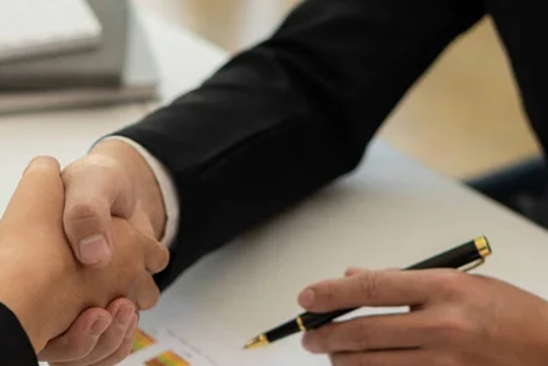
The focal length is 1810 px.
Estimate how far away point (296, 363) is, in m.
0.984
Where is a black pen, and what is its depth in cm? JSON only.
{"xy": [316, 320], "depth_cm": 97.5}
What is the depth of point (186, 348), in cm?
98.7
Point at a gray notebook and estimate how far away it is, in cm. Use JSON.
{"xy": [22, 101], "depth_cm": 118.6}
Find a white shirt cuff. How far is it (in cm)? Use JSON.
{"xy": [163, 190], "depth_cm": 103.7}
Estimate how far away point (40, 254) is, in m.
0.922
